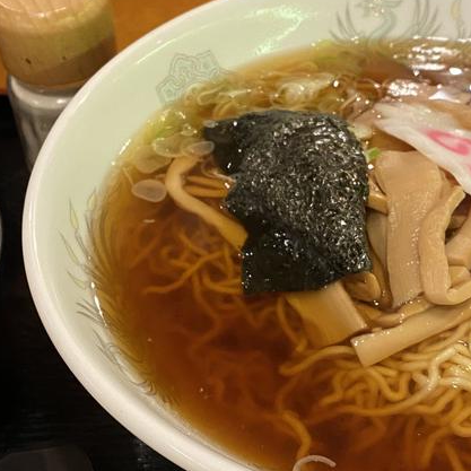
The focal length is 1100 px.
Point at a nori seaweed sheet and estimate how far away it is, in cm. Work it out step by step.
Position in the image: (294, 197)
Edges: (269, 110), (320, 288)
Size in the image = √((320 - 269)² + (288 - 110)²) = 185 px
True size ≈ 6.5 cm
Depth = focal length × true size / size in the image = 1100 × 6.5 / 185 = 38.6 cm
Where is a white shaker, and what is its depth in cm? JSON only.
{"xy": [50, 38], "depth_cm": 41.2}
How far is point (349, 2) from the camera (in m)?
0.46
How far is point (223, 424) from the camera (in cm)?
35.3
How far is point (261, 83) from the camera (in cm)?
45.5
